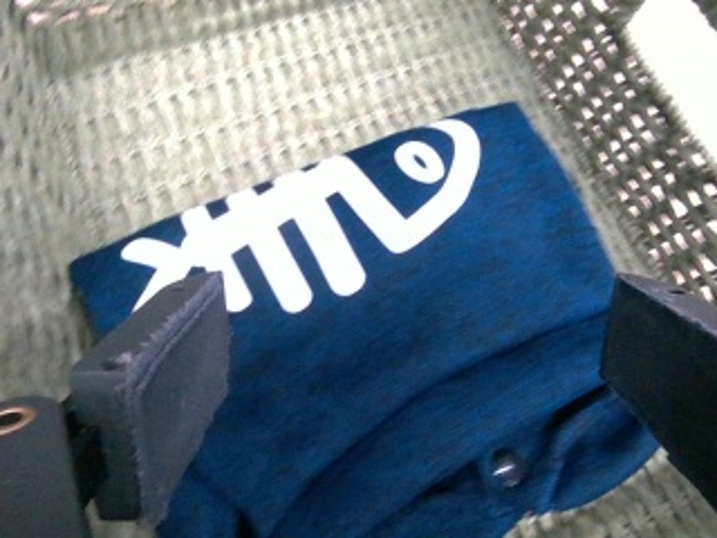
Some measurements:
### Where along the depth axis is the small snap button at <505, 462>, counting from the camera? Answer in centimeters. Return JSON.
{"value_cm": 19.5}

### Which is farther out, pixel <238, 119> or the garment at <404, 337>? Return JSON.
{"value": "pixel <238, 119>"}

### How far back from the lens is pixel <393, 126>? Answer in centimeters. Return JSON.
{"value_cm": 26.4}

### From this vantage point, how far off is pixel <550, 297>? Answer in centimeters. Return JSON.
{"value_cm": 20.9}

